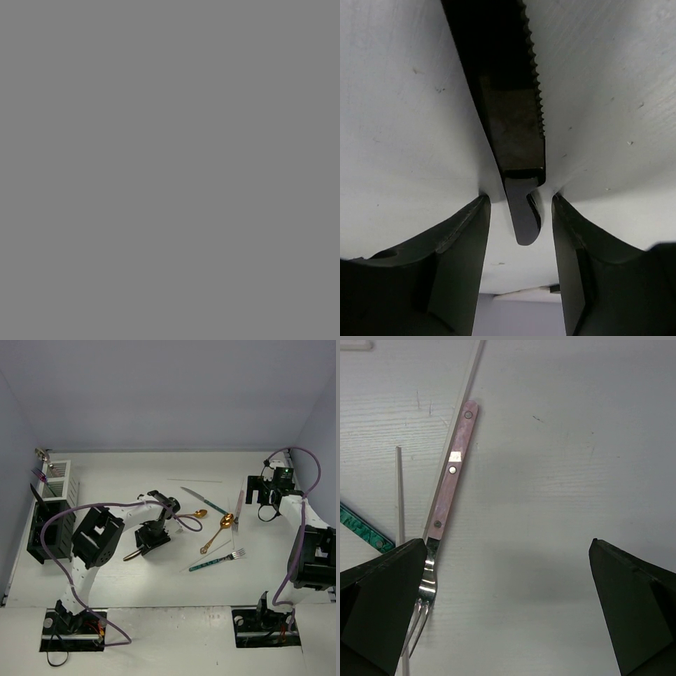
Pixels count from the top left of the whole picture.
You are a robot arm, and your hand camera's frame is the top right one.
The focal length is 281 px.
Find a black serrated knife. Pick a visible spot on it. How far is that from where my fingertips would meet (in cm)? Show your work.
Where the fingertips would meet: pixel (521, 200), depth: about 14.9 cm
Black serrated knife: pixel (510, 99), depth: about 7.9 cm
Forward = object depth - fingertip depth = 7.9 - 14.9 = -7.0 cm
Right of the fingertips: about -0.1 cm
Down from the fingertips: about -3.6 cm
Distance = sqrt(forward^2 + right^2 + down^2) = sqrt((-7.0)^2 + (-0.1)^2 + (-3.6)^2) = 7.9 cm
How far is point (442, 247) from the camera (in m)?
0.078
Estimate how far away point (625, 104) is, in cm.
8.5
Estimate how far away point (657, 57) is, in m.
0.070
